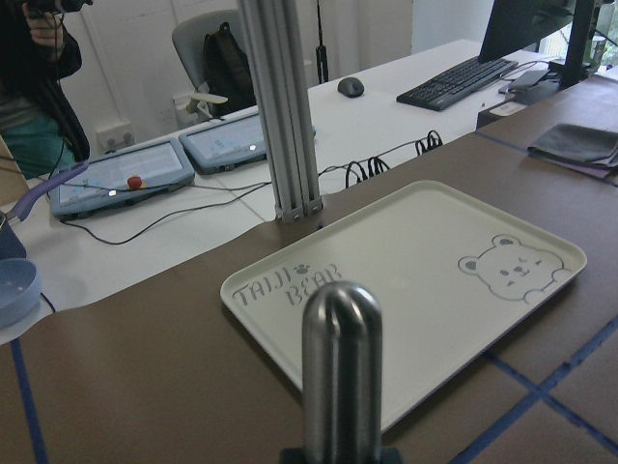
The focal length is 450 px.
**Question:** i need the depth for the upright metal muddler seen at (341, 366)
No need to be exact. Tell me briefly.
**Answer:** Looks like 11 centimeters.

**Question:** What's the length of the vector from the spot at (406, 272) to the upright metal muddler seen at (341, 366)? No need to be exact. Tell me briefly.
**Answer:** approx 49 centimeters

**Question:** I'm trying to tell which is farther from the camera, the spot at (592, 303) or the spot at (230, 214). Answer in a sentence.
**Answer:** The spot at (230, 214) is further.

**Question:** closest to cam between the spot at (420, 162) and the spot at (406, 272)? Answer in a sentence.
**Answer:** The spot at (406, 272) sits closer.

**Question:** Measure how far the spot at (592, 303) and the spot at (420, 162) are from each other. No need to be exact. Answer in a sentence.
**Answer:** I get 40 centimeters.

